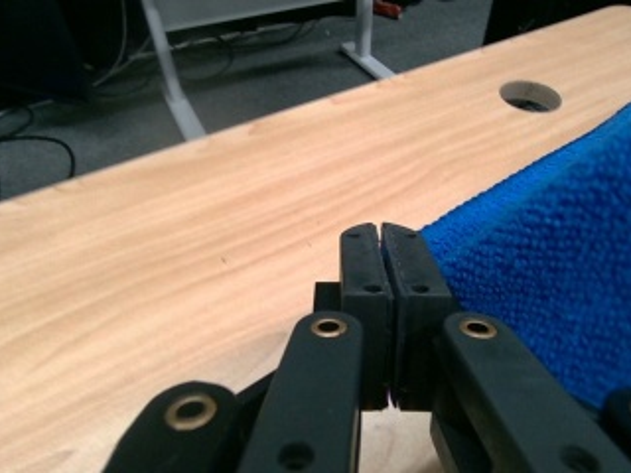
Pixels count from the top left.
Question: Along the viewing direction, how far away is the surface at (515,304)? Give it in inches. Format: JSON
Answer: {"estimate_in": 3.9}

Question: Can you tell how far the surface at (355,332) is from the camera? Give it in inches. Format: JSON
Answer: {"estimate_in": 2.7}

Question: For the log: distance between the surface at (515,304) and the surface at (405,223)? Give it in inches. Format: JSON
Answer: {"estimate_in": 6.3}

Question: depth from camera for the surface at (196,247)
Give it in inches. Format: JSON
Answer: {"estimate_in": 9.8}

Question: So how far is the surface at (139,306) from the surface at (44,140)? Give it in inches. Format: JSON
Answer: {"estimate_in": 56.7}

